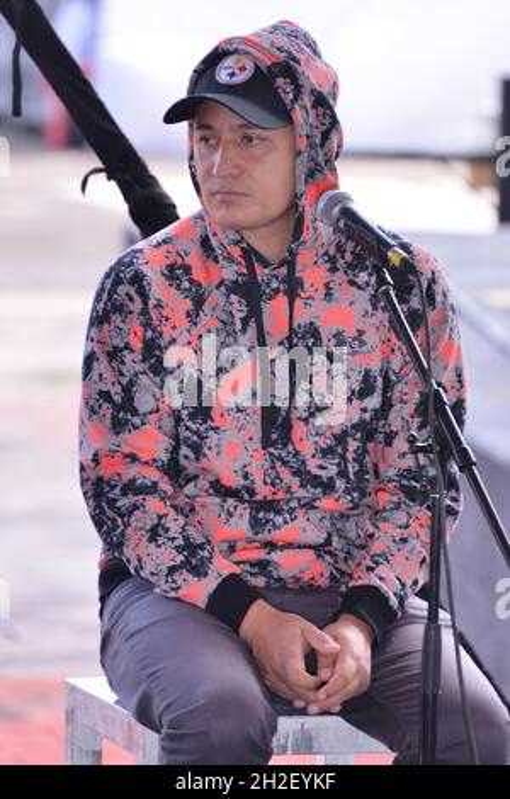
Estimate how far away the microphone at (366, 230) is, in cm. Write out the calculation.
Opposite edges: (322, 195), (400, 267)
Actual size across the line of sight ≈ 16.8 cm
Size in pixels = √((400 − 322)² + (267 − 195)²) = 106 px
Focal length ≈ 4000 px
Distance = focal length × actual size ÷ size in pixels = 4000 × 16.8 ÷ 106 = 634.0 cm
